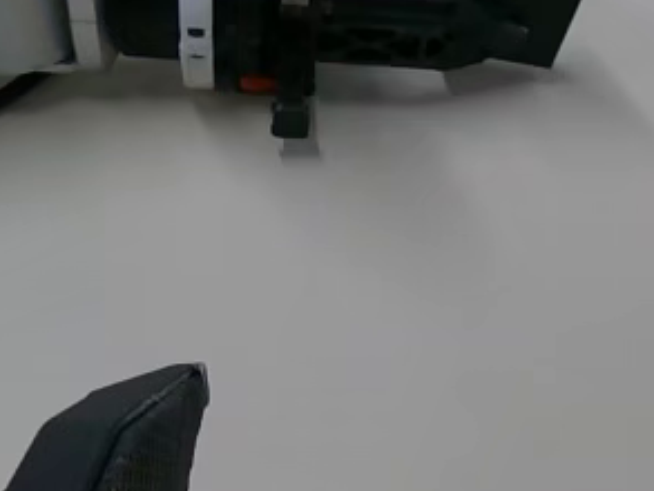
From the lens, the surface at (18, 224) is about 0.266 m away.
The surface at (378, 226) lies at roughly 0.270 m from the camera.
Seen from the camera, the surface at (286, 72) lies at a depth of 0.287 m.
